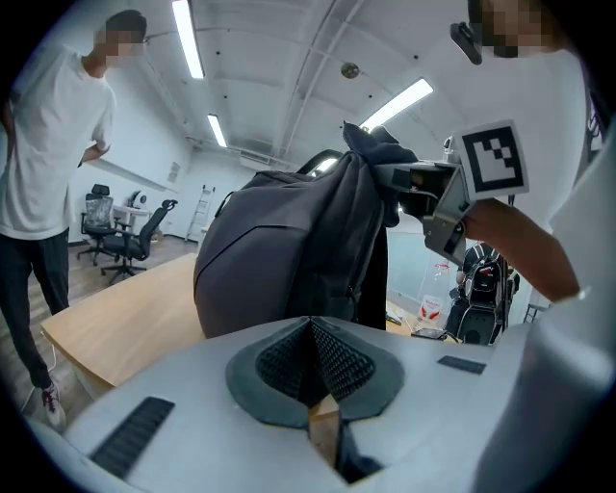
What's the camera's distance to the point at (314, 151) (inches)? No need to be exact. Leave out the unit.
148
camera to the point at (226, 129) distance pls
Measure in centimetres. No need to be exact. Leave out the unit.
296
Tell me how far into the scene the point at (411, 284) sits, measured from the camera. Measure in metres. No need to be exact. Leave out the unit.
4.42
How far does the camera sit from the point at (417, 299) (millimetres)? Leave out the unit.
4093
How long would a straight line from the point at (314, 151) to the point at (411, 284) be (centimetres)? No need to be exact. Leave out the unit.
539
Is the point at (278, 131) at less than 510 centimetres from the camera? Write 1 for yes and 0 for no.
1
